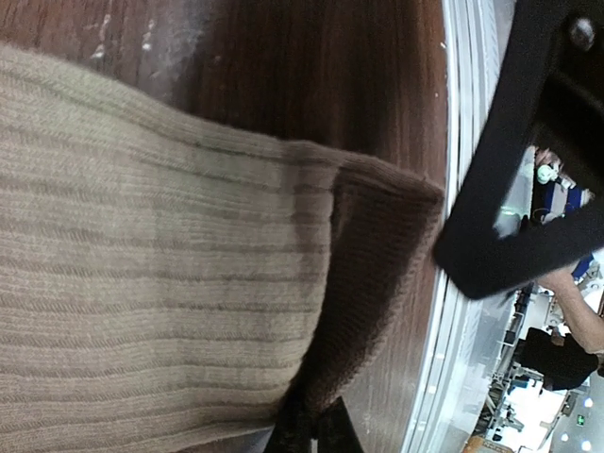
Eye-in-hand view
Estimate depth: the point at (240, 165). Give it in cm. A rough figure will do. 6 centimetres
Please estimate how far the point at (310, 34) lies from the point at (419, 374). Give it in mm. 194 millimetres
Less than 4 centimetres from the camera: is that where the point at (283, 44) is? no
